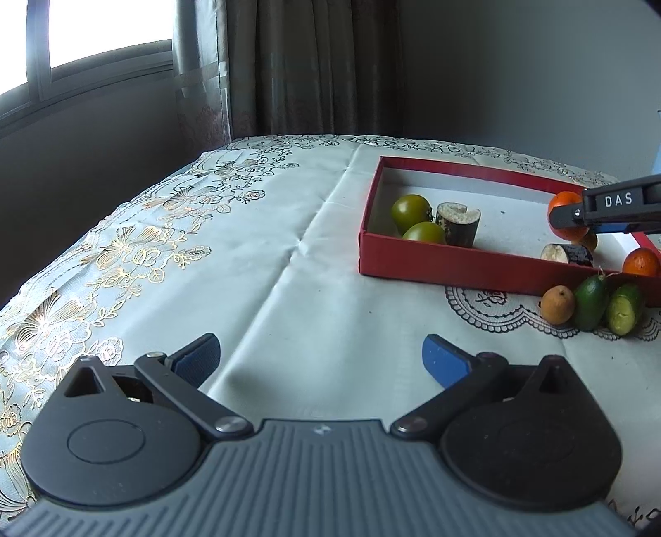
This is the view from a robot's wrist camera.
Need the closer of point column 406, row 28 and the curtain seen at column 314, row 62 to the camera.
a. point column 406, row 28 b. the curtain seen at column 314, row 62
b.
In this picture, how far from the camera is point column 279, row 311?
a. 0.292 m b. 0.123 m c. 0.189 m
c.
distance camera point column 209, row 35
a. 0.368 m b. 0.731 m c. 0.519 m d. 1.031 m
c.
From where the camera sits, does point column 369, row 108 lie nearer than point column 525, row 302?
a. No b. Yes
a.
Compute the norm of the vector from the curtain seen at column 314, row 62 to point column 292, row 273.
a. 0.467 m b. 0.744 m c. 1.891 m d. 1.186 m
b.
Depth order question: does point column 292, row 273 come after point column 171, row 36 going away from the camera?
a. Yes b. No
b.
